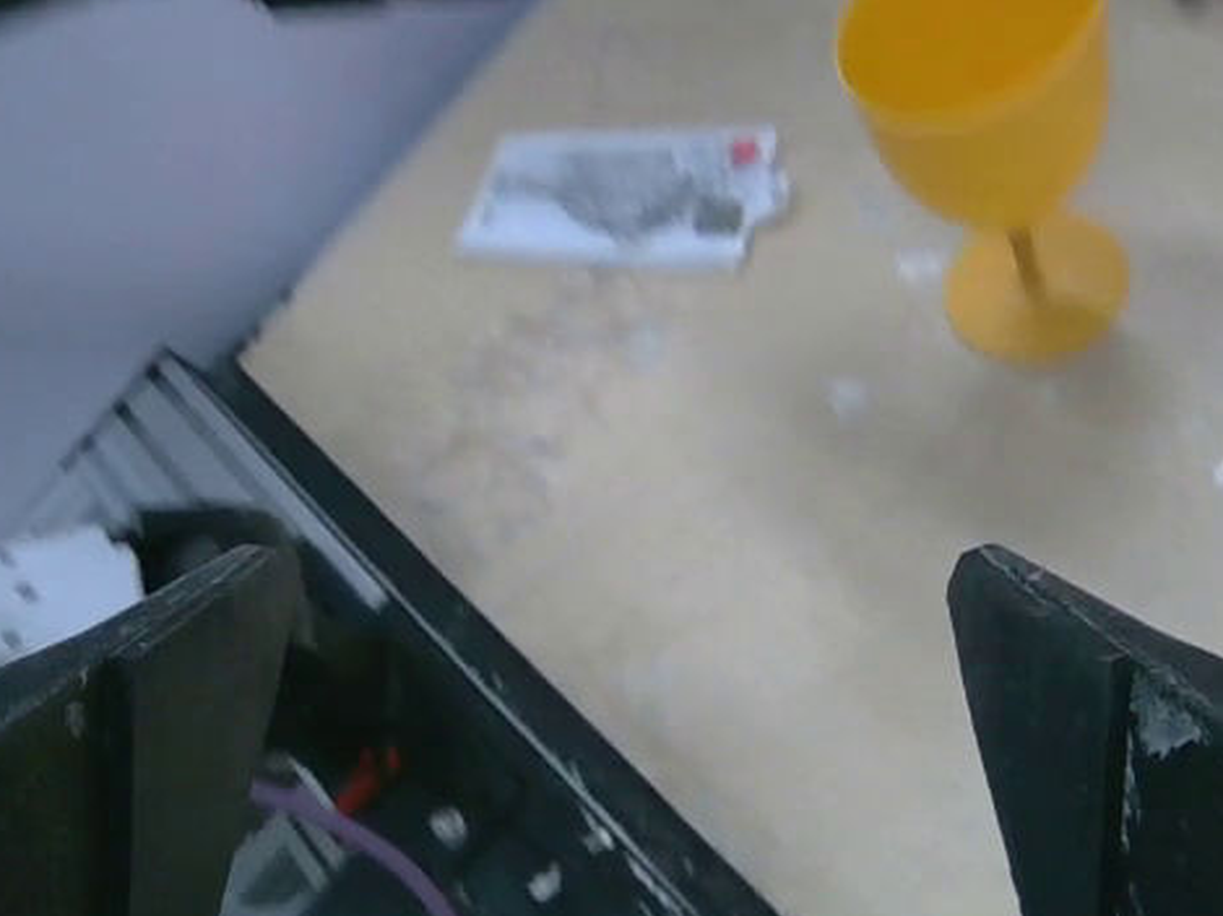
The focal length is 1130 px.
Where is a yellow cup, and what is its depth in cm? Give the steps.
Position in the image: (971, 24)
Edge pixels: (873, 141), (1104, 125)
Size in pixels = √((1104 − 873)² + (141 − 125)²) = 232 px
Real size ≈ 7.3 cm
Depth = focal length × real size ÷ size in pixels = 1130 × 7.3 ÷ 232 = 35.6 cm
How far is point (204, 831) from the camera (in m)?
0.12
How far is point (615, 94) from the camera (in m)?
0.63
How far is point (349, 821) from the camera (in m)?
0.51
